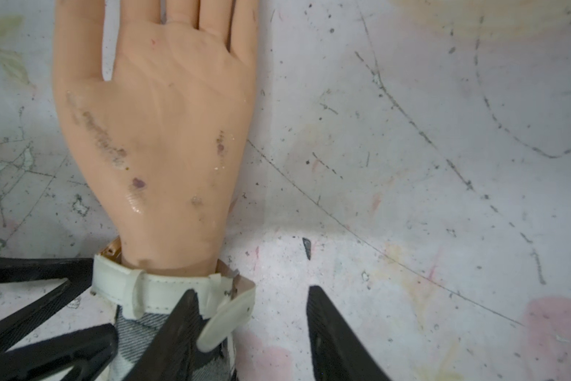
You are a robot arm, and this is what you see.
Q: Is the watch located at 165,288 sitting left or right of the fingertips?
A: I'd say left.
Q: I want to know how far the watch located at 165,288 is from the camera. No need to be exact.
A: 102 mm from the camera.
